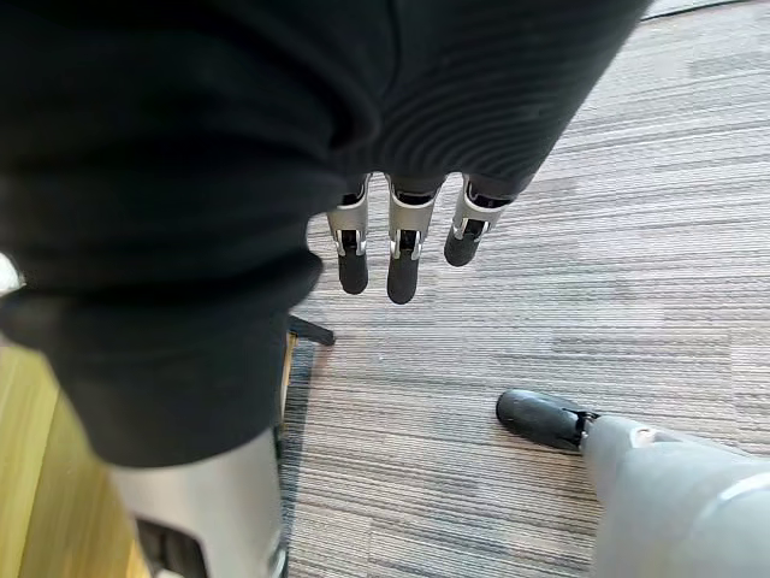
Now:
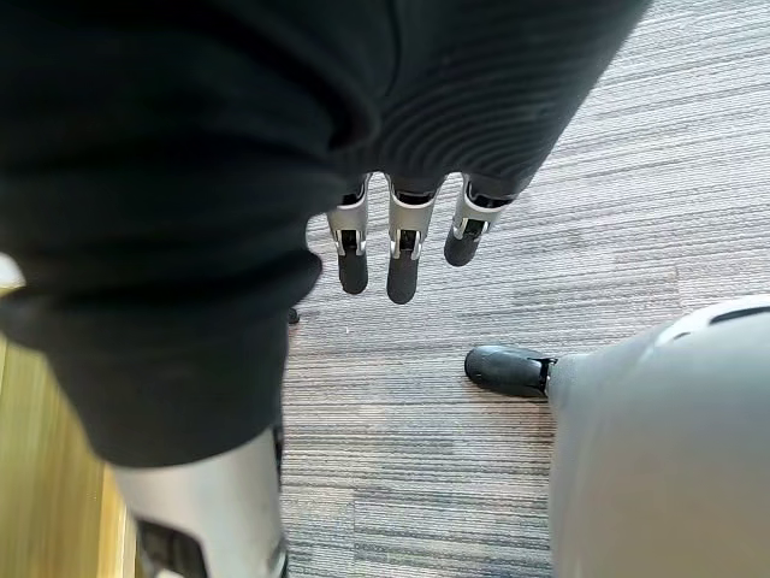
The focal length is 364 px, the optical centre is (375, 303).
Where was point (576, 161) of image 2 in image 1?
[630, 212]
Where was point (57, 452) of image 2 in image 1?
hidden
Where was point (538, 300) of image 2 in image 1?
[578, 349]
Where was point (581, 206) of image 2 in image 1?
[632, 257]
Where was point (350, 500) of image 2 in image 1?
[367, 528]
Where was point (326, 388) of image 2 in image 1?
[354, 412]
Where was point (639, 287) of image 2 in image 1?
[687, 347]
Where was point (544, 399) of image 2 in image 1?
[576, 452]
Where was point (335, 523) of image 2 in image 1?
[349, 549]
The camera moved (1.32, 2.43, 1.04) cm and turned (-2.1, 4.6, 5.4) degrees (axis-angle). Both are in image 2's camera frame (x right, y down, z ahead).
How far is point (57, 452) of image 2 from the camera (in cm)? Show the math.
In image 1: hidden, so can't triangulate
Depth by eye ≈ 36.9 cm
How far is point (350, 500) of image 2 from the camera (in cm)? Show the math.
In image 1: (367, 528)
Lens distortion: small
Without the rotation = (367, 528) rotated by (2.1, -4.6, -5.4) degrees = (358, 512)
Shift in y = 512 − 500 = 12 px
Pixels from centre = 512 − 303 = 209 px
Depth = (focal length × move down − pixels from centre × move ahead) ÷ shift = (364 × 2.43 − 209 × 1.04) ÷ 12 = (884.52 − 217.36) ÷ 12 = 667.16 ÷ 12 = 55.6 cm
